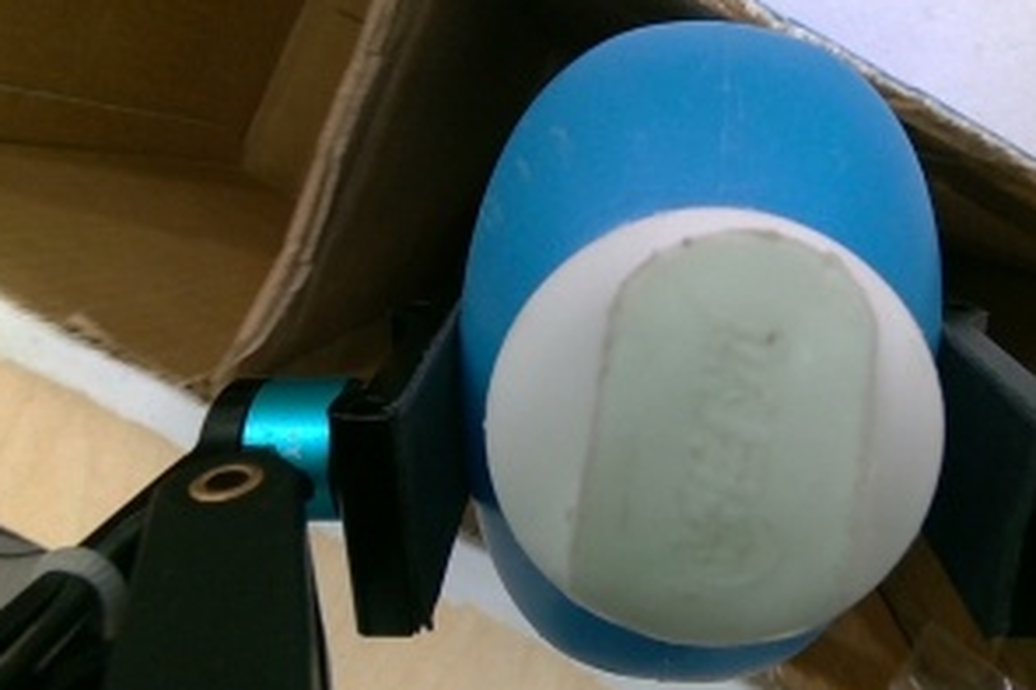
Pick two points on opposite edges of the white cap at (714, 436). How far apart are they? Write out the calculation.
Physical size ≈ 4.1 cm
Edges: (714, 211), (714, 646)
Apparent size = 646 - 211 = 435 px
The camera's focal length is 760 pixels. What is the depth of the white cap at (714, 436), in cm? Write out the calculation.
Depth = focal length * physical size / apparent size = 760 * 4.1 / 435 = 7.2 cm
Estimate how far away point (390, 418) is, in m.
0.076
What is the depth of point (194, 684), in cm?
5.1
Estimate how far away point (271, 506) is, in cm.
6.7
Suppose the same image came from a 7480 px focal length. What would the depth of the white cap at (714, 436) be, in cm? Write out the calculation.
Depth = focal length * physical size / apparent size = 7480 * 4.1 / 435 = 70.5 cm
